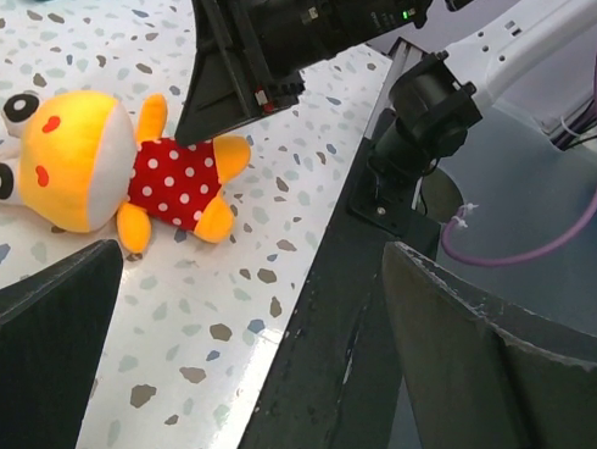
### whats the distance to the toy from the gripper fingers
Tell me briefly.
The toy is 25.3 centimetres away.

